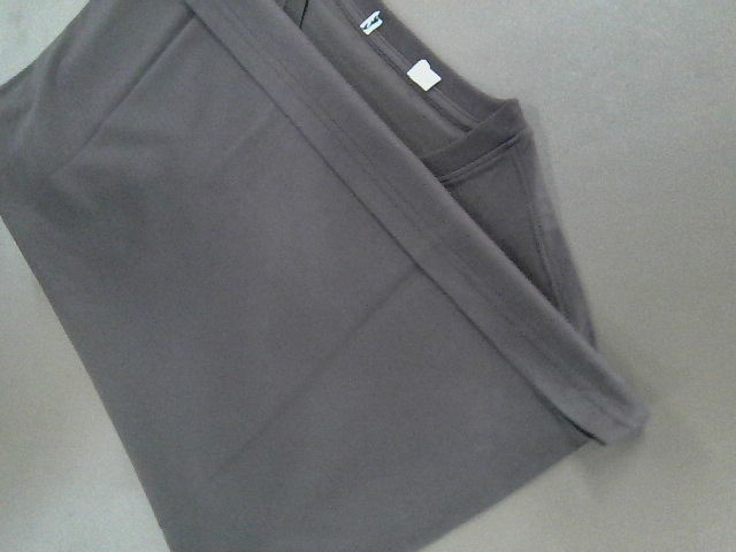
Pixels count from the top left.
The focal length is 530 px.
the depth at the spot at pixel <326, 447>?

32.7 centimetres

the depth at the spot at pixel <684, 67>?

27.6 centimetres

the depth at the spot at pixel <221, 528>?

35.0 centimetres

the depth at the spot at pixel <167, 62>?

39.3 centimetres

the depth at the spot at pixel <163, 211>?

38.8 centimetres

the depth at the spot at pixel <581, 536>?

27.6 centimetres

